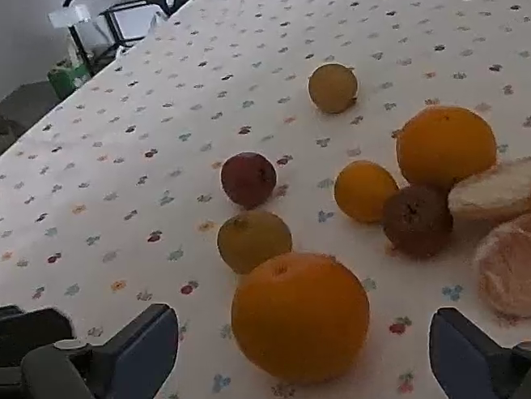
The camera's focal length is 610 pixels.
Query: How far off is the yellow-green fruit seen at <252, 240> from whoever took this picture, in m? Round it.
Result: 0.22 meters
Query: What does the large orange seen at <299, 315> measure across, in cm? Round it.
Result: 4 centimeters
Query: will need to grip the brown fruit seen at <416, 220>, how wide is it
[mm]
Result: 24 millimeters
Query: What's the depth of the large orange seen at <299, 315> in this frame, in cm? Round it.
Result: 17 centimeters
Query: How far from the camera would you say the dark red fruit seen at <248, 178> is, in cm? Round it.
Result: 26 centimeters
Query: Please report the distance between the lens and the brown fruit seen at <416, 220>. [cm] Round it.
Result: 21 centimeters
